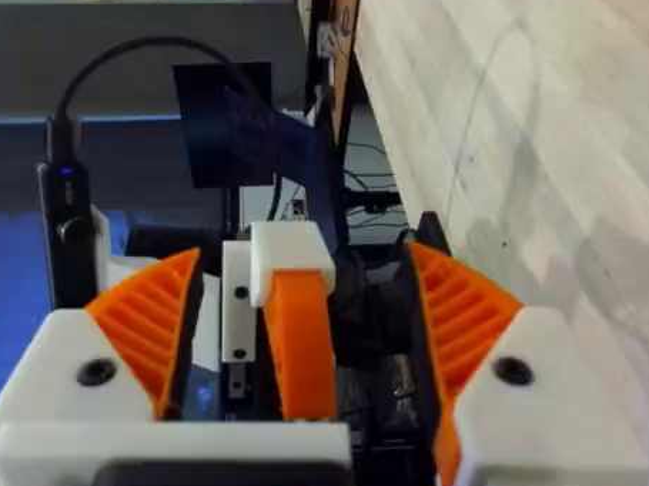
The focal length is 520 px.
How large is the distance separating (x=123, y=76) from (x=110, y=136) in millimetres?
416

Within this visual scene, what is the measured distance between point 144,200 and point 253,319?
315.5cm

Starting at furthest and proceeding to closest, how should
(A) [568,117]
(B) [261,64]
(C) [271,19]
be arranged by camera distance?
(C) [271,19]
(B) [261,64]
(A) [568,117]

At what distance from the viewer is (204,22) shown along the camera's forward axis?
309.6cm

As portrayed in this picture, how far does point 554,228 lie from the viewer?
12.46 inches

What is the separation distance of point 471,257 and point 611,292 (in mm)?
165

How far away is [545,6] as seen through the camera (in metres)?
0.315

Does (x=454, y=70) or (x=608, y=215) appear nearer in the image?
(x=608, y=215)

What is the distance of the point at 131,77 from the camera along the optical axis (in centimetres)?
342.8

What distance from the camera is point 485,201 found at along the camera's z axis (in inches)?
15.81

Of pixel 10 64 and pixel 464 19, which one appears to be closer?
pixel 464 19

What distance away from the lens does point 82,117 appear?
3.610m

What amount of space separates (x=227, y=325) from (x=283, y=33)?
10.246ft

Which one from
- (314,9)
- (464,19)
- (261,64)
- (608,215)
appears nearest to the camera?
(608,215)

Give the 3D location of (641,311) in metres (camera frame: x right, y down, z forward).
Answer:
(0.145, 0.031, 0.251)

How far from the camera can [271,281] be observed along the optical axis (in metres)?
0.218

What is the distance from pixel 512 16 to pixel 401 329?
242 millimetres

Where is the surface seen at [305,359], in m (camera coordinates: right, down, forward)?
(-0.007, 0.044, 0.197)

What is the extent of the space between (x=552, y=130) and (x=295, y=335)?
0.689 feet

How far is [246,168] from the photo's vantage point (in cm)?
223.4

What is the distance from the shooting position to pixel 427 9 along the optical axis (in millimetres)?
506

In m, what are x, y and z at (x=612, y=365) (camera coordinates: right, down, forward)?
(0.143, 0.061, 0.271)

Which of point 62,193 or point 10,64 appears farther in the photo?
point 10,64
